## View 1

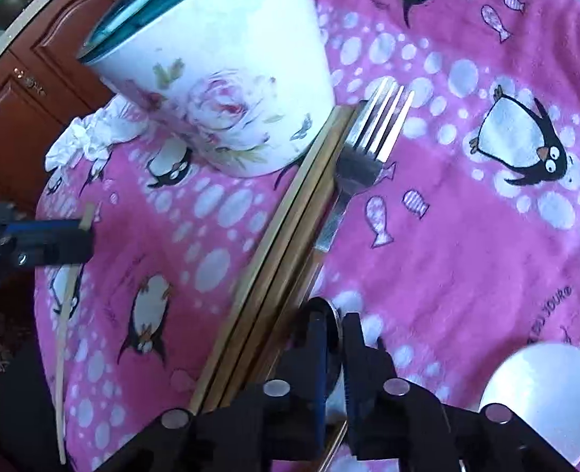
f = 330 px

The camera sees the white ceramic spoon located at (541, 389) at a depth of 8.2 centimeters.
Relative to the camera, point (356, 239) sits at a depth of 14.3 centimeters.
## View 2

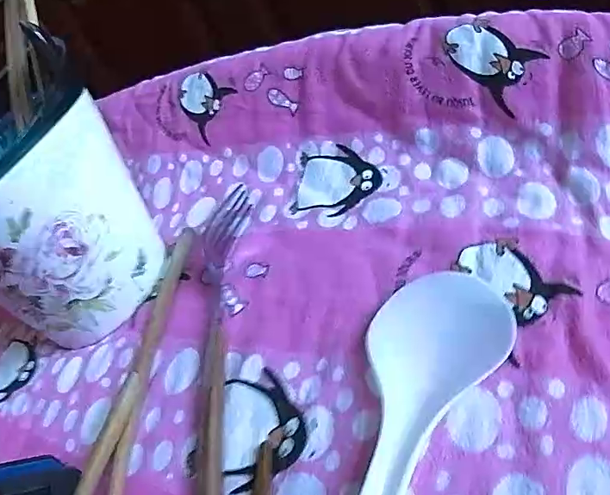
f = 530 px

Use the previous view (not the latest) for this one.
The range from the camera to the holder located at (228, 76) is 11.9 centimeters.
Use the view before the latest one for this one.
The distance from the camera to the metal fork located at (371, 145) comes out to 15.3 centimeters.
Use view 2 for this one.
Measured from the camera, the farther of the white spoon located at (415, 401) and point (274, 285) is point (274, 285).
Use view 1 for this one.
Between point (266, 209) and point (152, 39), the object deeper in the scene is point (266, 209).
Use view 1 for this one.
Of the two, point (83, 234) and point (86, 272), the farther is point (86, 272).
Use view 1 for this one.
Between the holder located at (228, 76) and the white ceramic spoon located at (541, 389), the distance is 17.0 centimeters.
